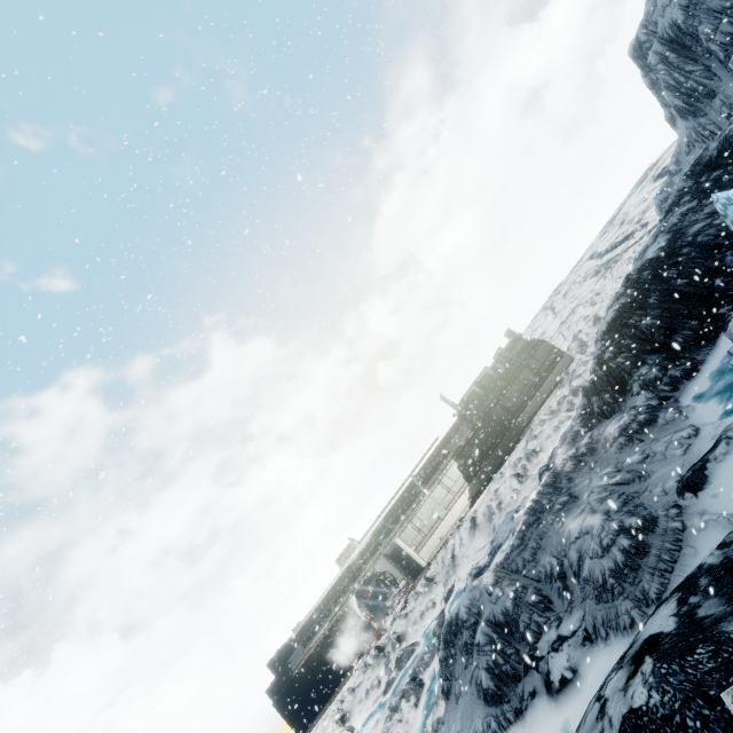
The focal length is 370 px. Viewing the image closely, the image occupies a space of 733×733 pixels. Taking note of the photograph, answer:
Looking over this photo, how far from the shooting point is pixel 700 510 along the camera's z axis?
744 cm

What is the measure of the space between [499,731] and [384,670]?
1492cm

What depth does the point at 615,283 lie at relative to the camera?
32031mm

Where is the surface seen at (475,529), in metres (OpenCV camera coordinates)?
(6.44, 9.60, 21.56)

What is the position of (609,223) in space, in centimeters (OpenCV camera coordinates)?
(3544, -2077, 5338)

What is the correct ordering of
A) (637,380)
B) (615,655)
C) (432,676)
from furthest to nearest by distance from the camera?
(432,676), (637,380), (615,655)

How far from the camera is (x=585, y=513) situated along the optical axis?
389 inches

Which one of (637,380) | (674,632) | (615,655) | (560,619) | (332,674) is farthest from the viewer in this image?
(332,674)

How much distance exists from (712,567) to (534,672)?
4874 millimetres

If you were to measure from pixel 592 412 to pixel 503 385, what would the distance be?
37.1 feet

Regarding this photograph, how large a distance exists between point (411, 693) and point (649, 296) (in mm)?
18394

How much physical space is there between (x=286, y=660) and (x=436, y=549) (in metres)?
14.8

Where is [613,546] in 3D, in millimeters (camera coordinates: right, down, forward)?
(5377, 3930, 7984)

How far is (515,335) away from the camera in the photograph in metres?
40.6

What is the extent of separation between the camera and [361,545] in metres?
29.6

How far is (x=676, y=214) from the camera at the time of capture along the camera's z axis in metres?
17.9

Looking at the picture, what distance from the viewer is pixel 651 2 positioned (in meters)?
24.2

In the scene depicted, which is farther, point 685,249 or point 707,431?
point 685,249

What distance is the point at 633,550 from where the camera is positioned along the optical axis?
7633 mm

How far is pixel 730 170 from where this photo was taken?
52.9ft

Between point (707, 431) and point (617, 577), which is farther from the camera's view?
point (707, 431)

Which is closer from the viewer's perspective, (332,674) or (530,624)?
(530,624)

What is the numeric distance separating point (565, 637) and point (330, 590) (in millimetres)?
25065
